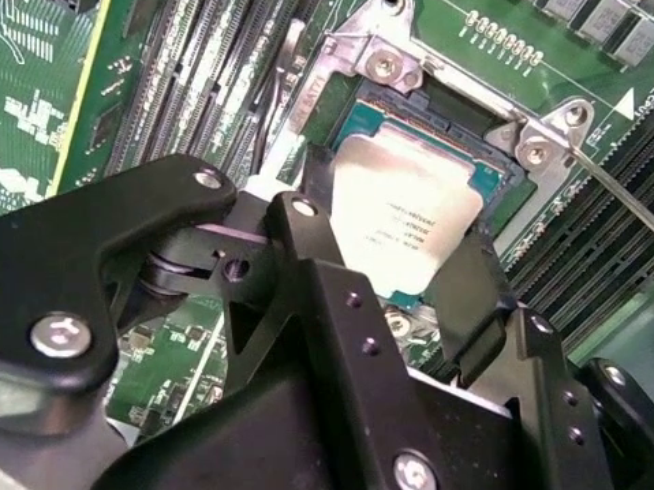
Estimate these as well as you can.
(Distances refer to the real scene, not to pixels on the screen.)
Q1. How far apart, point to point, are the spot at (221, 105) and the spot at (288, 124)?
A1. 0.7 inches

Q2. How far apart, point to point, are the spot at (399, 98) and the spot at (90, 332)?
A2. 3.9 inches

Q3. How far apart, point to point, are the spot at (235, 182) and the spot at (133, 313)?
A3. 2.4 inches

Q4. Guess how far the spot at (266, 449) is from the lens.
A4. 2.5 inches

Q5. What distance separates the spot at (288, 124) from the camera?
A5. 5.7 inches

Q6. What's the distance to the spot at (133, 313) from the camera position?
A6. 4.1 inches

